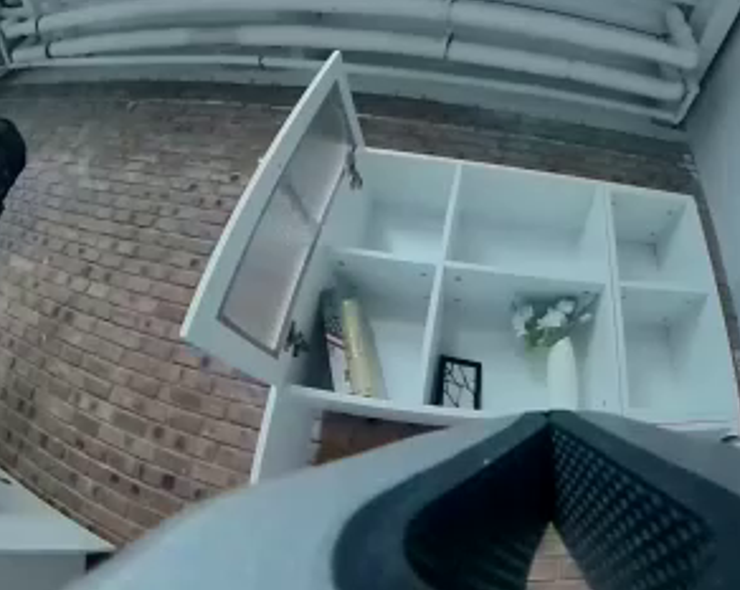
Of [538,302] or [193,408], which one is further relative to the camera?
[193,408]

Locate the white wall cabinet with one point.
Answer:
(523, 224)

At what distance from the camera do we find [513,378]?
95.6 cm

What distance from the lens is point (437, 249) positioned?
3.737ft

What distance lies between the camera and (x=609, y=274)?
2.535 feet

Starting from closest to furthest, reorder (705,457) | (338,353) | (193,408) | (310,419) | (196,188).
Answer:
(705,457) < (338,353) < (310,419) < (193,408) < (196,188)

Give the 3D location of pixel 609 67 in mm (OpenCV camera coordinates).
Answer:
(873, -901, 1111)

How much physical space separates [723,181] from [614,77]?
2.019 ft

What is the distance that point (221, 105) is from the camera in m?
1.697

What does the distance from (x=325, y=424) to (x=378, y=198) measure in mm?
661

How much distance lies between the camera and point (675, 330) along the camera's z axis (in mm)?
823

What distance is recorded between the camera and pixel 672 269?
0.878 metres

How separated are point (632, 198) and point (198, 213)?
1.464 m

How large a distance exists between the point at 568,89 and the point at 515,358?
1.109 meters

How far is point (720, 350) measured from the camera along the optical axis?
2.103 ft

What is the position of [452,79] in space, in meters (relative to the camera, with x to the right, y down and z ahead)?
(0.277, -0.856, 1.364)

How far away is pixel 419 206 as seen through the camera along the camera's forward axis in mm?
1170

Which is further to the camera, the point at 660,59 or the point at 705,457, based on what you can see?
the point at 660,59
